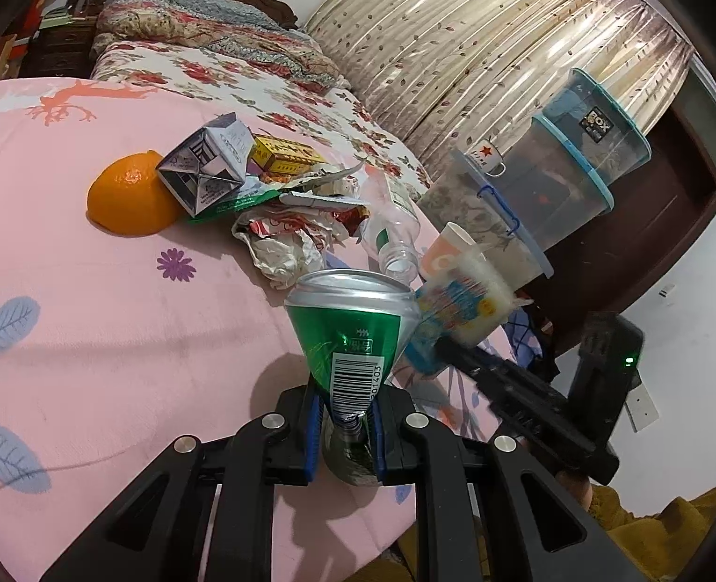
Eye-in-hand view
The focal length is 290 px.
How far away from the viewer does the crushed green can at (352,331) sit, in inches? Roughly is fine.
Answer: about 3 inches
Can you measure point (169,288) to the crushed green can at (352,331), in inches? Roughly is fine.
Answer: about 5 inches
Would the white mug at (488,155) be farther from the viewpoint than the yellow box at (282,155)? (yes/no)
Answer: yes
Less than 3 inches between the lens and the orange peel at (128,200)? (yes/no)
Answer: no
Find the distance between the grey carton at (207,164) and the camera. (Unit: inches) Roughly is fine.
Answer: about 6 inches
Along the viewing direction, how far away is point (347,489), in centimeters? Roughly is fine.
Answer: about 14 centimeters
